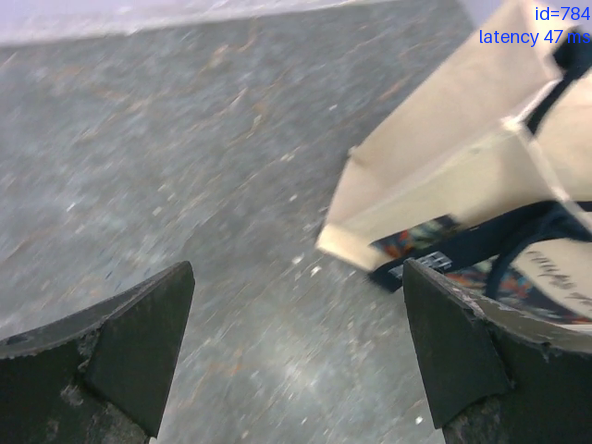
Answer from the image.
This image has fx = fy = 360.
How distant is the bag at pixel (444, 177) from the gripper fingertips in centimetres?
16.6
